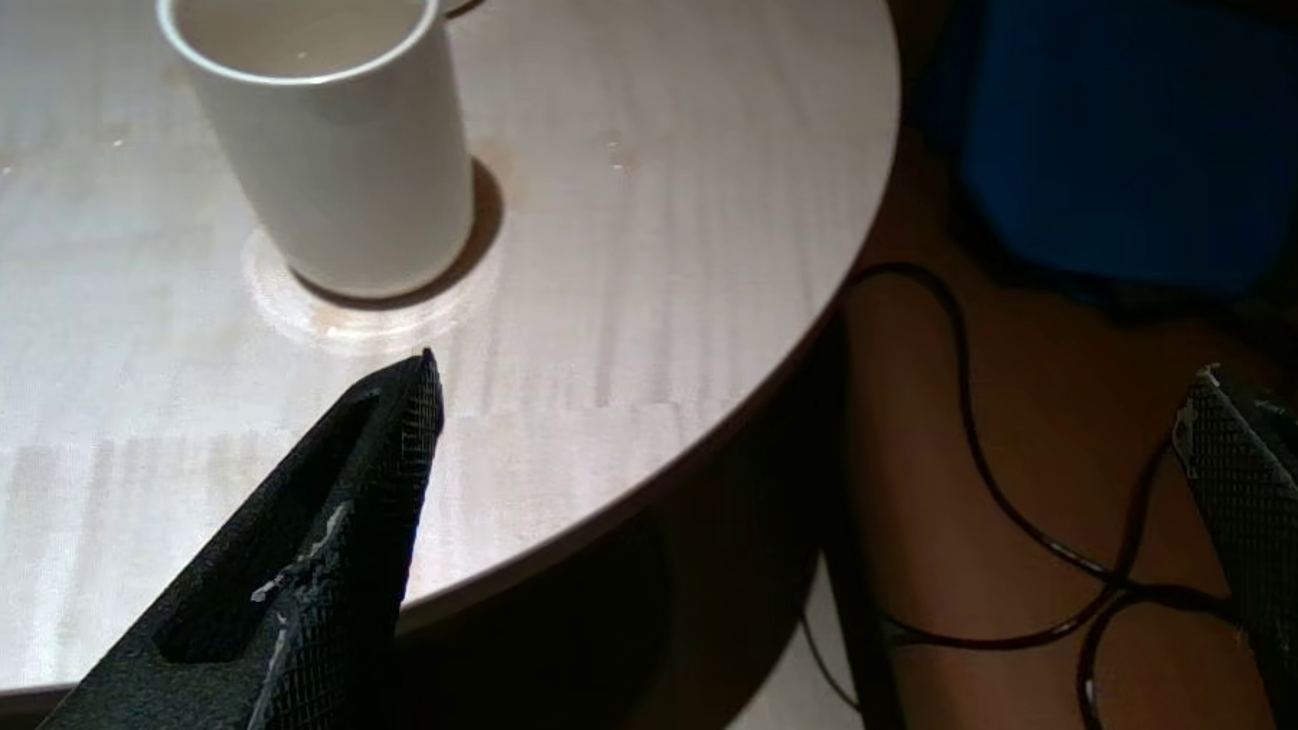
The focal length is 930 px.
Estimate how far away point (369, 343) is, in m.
0.321
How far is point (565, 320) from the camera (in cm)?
33.0
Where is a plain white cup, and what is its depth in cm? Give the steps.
Pixel: (303, 25)
Opposite edges: (228, 157), (448, 45)
Span in pixels = sqrt((448 - 228)^2 + (157 - 45)^2) = 247 px
True span ≈ 7.0 cm
Distance = focal length * true span / span in pixels = 930 * 7.0 / 247 = 26.4 cm
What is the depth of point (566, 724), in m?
0.871
